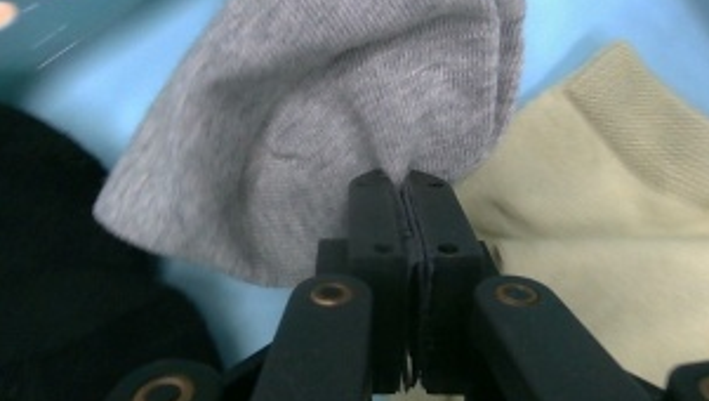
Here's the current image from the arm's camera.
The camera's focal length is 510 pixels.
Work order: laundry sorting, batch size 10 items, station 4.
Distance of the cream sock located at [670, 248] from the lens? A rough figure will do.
It's 0.11 m away.
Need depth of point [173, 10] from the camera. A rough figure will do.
That's 0.12 m.
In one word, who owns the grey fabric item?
Unknown
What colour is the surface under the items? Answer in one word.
Blue
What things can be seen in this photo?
A black gripper, a grey cloth item, a cream cloth item and a black cloth item are in view on a blue surface.
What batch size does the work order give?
10 items
